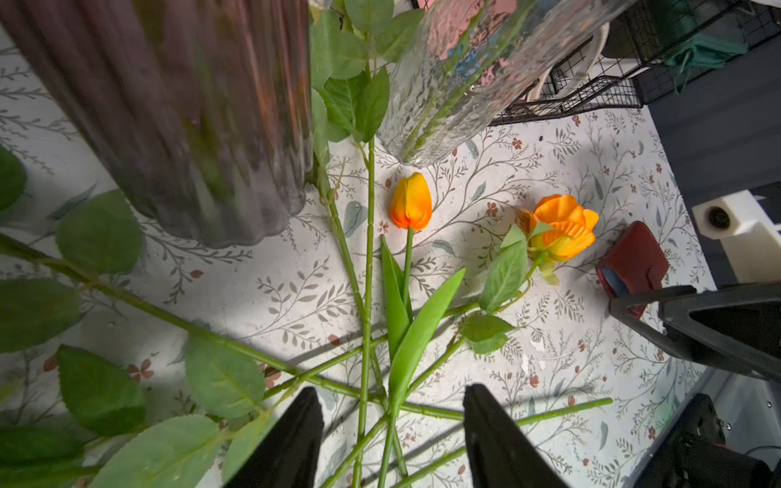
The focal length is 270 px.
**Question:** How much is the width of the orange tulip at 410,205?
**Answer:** approximately 3.2 cm

